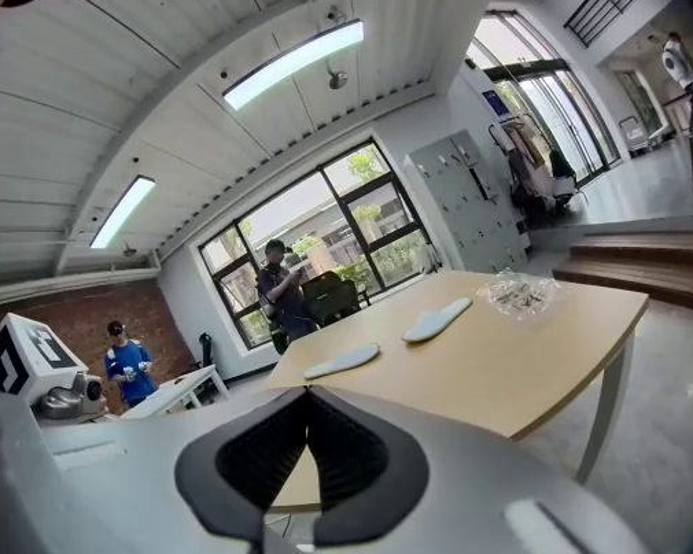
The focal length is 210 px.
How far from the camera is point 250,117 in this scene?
1721 mm

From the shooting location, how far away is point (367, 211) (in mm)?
3071

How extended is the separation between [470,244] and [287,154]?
261.5 centimetres

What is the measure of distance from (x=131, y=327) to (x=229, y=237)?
226.2cm

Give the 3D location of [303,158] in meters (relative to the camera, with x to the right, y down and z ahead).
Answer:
(-0.558, -1.702, 2.700)

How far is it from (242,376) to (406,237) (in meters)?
3.567

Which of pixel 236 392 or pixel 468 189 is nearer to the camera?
pixel 468 189

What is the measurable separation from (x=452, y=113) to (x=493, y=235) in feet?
6.264

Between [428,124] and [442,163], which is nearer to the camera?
[442,163]

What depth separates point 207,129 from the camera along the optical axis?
1.523 meters

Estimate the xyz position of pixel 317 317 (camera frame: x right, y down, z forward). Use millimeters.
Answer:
(-243, 348, 1742)

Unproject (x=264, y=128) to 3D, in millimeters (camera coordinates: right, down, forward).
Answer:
(-885, -1747, 1993)

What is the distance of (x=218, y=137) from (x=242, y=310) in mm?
2683

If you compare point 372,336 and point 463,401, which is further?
point 372,336

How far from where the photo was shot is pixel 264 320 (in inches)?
130.40

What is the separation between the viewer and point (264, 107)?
1.708 metres

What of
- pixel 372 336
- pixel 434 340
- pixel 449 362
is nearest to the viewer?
pixel 449 362

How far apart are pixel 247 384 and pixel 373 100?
4.634 m

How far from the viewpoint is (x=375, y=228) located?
3.092m

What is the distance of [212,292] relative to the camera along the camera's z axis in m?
3.052

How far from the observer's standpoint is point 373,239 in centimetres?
310.2

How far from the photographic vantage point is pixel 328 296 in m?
1.604

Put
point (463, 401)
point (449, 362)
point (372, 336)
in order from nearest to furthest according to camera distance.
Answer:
point (463, 401), point (449, 362), point (372, 336)
